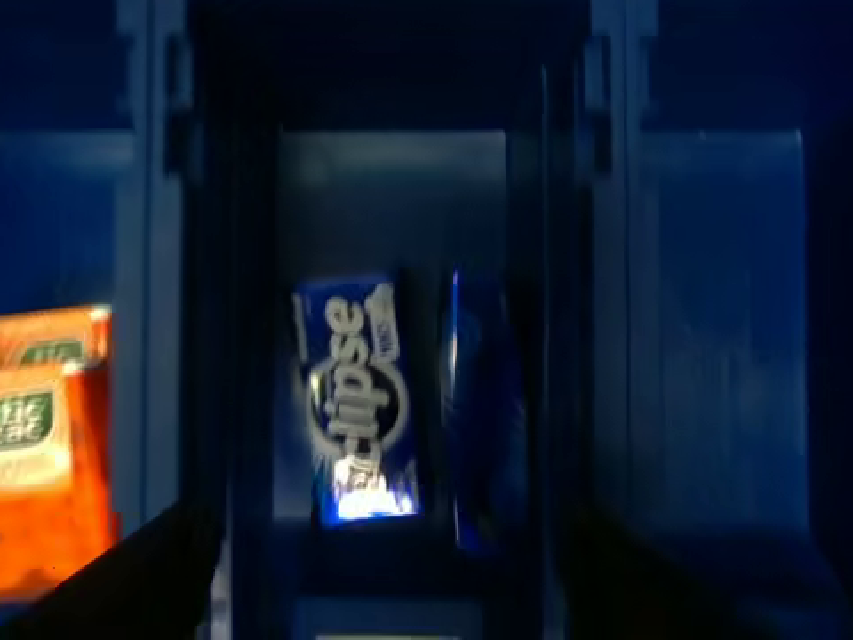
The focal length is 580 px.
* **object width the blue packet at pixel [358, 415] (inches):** 1
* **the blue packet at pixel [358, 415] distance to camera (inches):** 7
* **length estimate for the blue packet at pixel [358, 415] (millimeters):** 72
